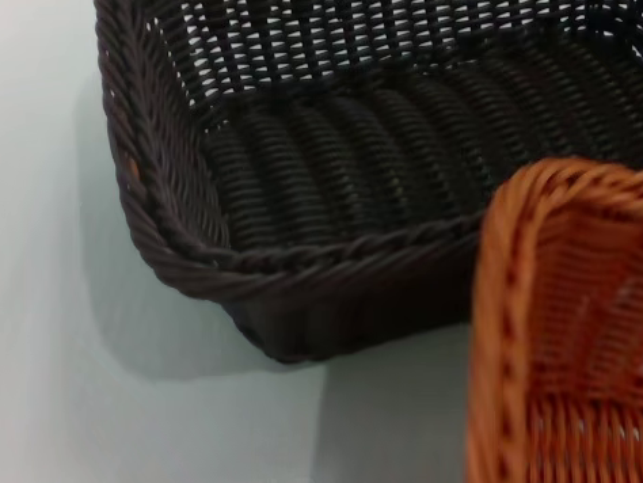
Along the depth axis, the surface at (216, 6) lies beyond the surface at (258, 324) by 4 inches.
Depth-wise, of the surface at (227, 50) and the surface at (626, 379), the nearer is the surface at (626, 379).
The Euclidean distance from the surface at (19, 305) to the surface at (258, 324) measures 6 inches.
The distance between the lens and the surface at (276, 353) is 16 inches.
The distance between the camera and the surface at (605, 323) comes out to 15 inches.
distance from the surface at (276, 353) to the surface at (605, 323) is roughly 6 inches
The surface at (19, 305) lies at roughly 18 inches from the camera.
